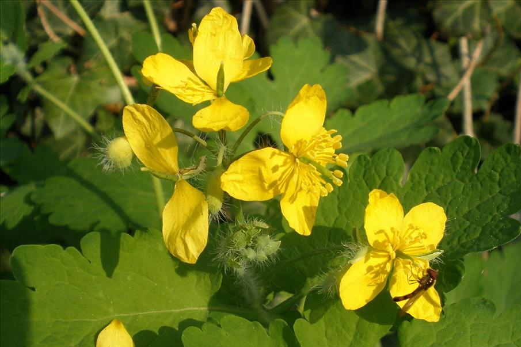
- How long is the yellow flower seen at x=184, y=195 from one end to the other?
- 2.3 centimetres
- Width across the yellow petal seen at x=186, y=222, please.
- 0.6 centimetres
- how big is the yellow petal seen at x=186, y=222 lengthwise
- 1.1 centimetres
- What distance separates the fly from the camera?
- 12.6 centimetres
